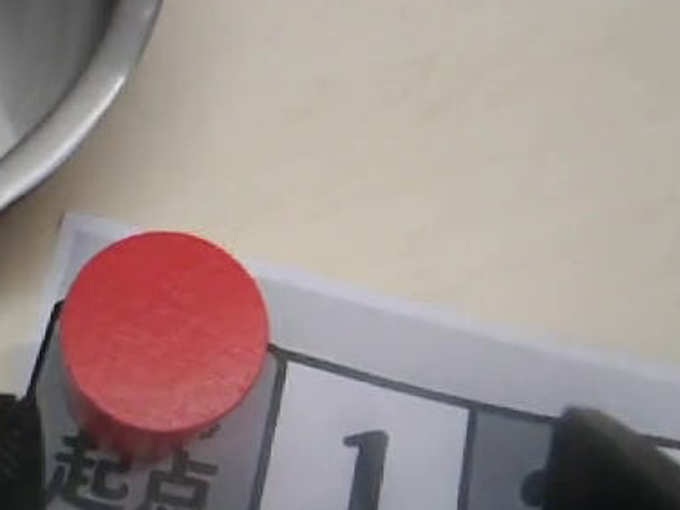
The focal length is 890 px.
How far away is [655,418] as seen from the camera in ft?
0.71

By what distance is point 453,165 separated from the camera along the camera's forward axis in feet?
0.74

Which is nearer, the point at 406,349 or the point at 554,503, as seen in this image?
the point at 554,503

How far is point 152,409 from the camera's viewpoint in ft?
0.45

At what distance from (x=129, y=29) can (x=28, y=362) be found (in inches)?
2.86

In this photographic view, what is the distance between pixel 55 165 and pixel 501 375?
0.11 m

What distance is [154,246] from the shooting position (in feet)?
0.47

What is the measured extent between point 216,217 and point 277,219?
0.01m

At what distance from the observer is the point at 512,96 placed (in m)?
0.24

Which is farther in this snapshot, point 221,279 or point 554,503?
point 221,279

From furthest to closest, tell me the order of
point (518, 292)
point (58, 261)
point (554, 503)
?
point (518, 292) > point (58, 261) > point (554, 503)

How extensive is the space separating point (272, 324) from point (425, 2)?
3.93 inches

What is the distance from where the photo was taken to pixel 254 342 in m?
0.14

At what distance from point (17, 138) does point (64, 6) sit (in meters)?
0.03

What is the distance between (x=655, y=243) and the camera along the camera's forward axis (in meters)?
0.23

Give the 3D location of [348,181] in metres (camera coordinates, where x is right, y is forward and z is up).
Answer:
(0.002, 0.218, 0.018)

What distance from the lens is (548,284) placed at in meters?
0.22

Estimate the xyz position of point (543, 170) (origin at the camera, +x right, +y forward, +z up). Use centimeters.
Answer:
(5.3, 23.3, 2.2)

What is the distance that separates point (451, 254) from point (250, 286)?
0.277ft

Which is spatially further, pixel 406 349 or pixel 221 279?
pixel 406 349

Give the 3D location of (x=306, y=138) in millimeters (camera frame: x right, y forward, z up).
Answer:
(-8, 219, 29)

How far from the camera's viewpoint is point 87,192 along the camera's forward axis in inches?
7.90

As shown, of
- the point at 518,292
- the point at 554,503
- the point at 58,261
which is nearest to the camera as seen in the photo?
the point at 554,503
